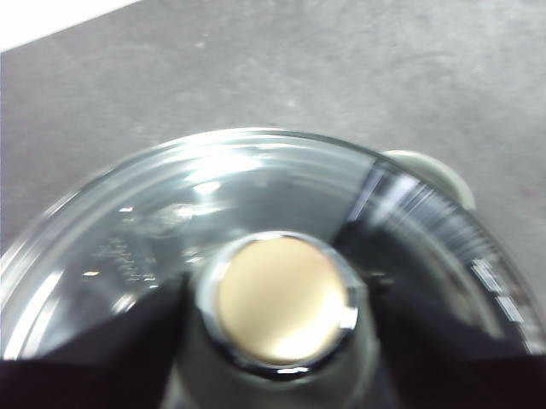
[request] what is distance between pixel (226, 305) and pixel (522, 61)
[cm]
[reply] roughly 57.5 centimeters
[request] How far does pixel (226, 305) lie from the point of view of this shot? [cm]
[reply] roughly 11.6 centimeters
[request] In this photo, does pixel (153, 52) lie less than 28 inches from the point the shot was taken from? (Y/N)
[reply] Y
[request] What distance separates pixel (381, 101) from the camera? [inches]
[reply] roughly 18.1 inches
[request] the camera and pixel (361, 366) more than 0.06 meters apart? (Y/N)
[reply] Y
